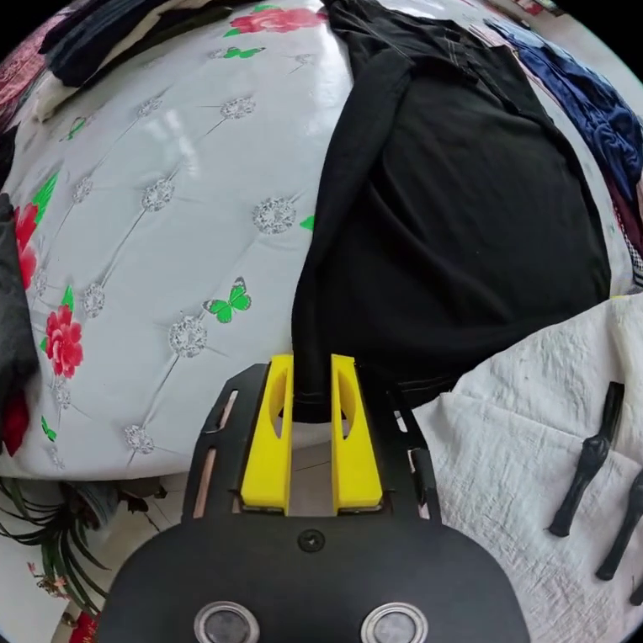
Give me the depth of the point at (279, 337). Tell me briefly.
About 0.211 meters.
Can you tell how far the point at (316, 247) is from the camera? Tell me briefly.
Somewhere near 0.212 meters.
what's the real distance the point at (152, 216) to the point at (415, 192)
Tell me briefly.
Roughly 0.272 meters.
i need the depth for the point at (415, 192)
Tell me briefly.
Close to 0.220 meters.
